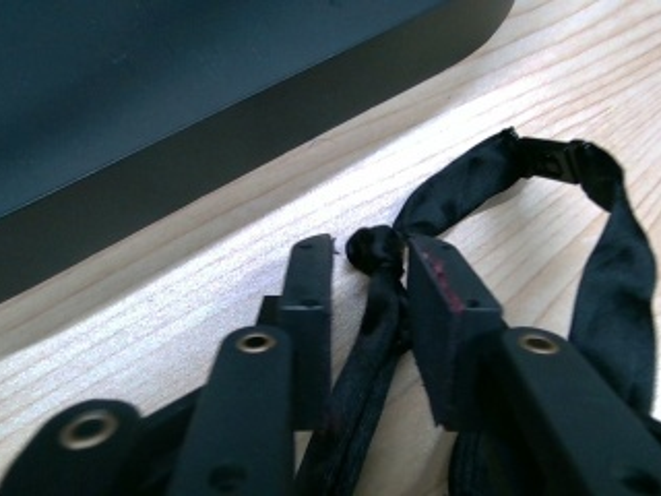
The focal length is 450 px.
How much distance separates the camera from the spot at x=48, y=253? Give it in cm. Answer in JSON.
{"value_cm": 10.5}
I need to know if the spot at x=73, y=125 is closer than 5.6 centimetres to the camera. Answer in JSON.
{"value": false}
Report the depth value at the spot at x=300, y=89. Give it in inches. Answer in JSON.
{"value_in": 4.4}
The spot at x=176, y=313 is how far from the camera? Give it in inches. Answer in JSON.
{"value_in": 4.4}
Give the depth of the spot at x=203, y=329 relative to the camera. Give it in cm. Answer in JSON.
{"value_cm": 11.1}
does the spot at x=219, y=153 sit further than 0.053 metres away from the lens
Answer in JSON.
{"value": true}
